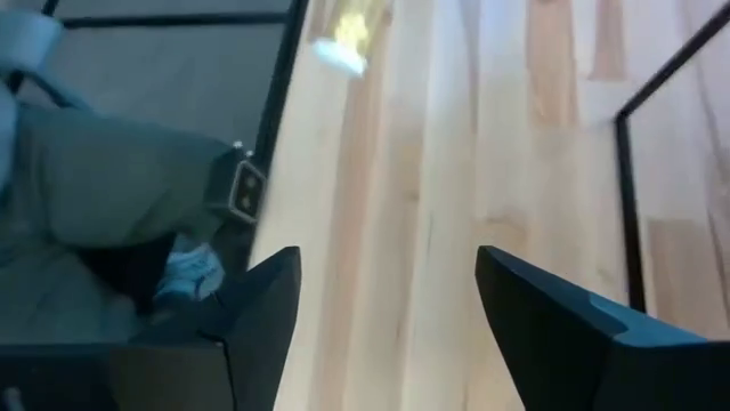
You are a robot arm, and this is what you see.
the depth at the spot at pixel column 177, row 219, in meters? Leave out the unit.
0.633
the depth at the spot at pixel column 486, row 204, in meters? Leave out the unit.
0.307
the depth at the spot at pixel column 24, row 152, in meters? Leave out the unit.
0.598
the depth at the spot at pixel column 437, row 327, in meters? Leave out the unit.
0.283
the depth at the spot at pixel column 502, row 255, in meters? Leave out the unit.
0.099
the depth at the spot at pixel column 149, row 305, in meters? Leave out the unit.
0.686
